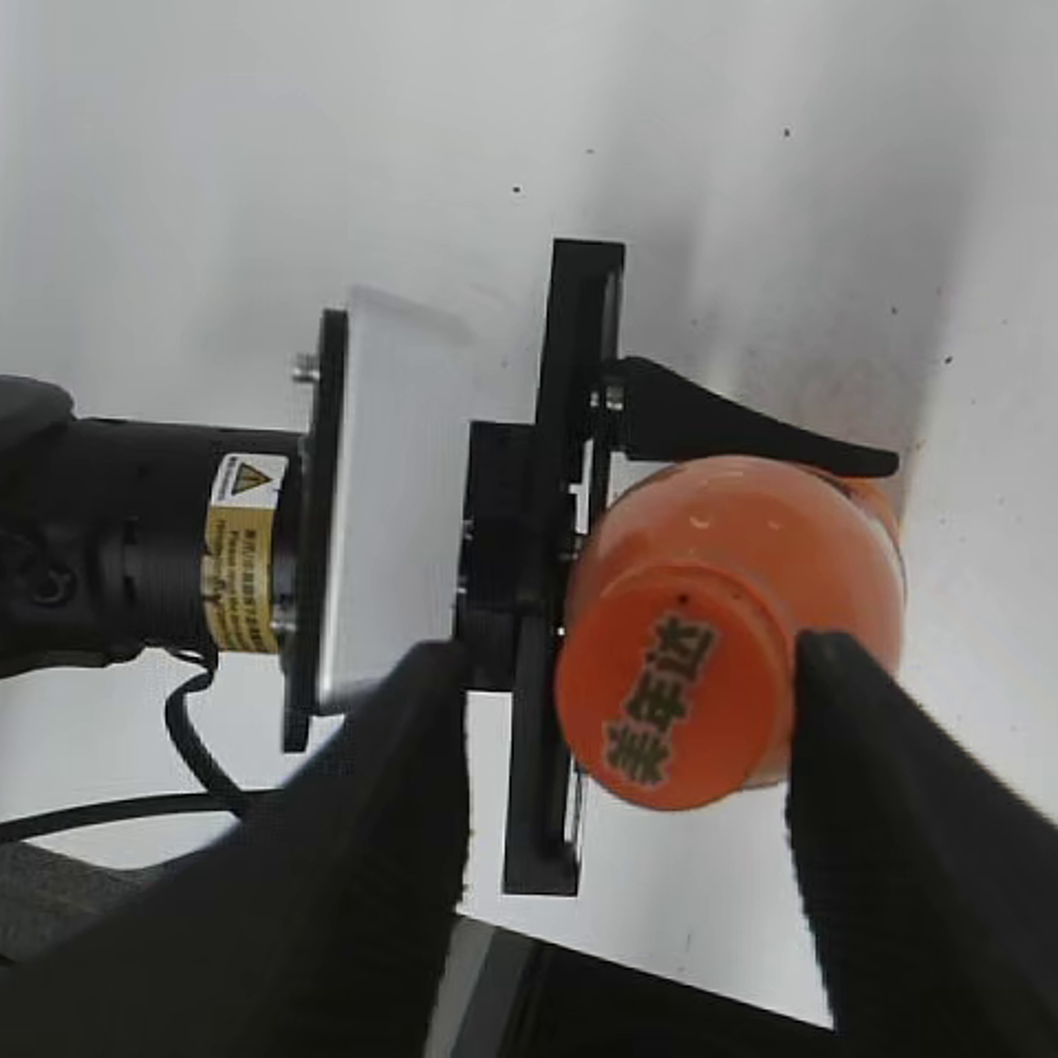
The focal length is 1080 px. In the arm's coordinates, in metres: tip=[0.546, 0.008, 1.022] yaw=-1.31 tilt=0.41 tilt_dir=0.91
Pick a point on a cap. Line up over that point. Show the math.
Cap: at (668, 695)
Going straight down, the gripper lands at: (659, 681)
Gap right in the image ≈ 0.002 m
Gap up in the image ≈ -0.001 m
Image right, in the arm's axes = (cos(yaw), sin(yaw)) = (cos(-1.31), sin(-1.31)) = (0.258, -0.966)
Image up, in the arm's axes = (-sin(yaw), cos(yaw)) = (0.966, 0.258)
Move = gap right × image right + gap up × image up = 0.002 × (0.258, -0.966) + (-0.001) × (0.966, 0.258) = (0.000, -0.002) m
New position = tip + move = (0.546, 0.008) + (0.000, -0.002) = (0.546, 0.006) m
Distance to move = √(0.000² + (-0.002)²) = 0.002 m
Lined up to begin with (within 0.02 m)? 0.002 < 0.02, so yes
